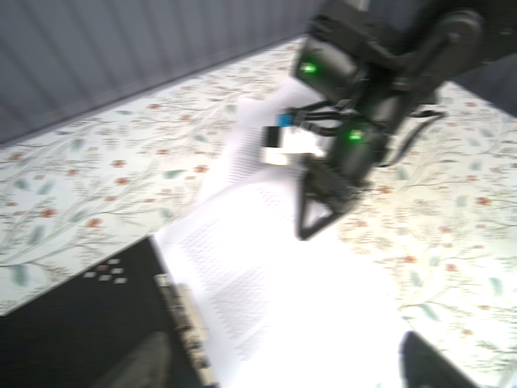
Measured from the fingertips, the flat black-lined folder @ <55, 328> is 33 centimetres away.
